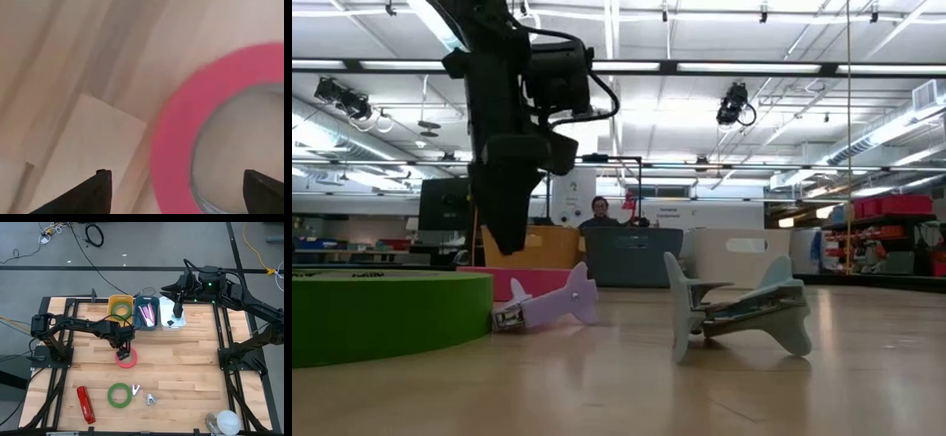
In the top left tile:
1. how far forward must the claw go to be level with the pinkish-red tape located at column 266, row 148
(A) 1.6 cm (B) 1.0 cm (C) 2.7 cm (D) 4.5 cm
D
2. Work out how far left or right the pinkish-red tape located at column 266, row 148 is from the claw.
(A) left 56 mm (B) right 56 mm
B
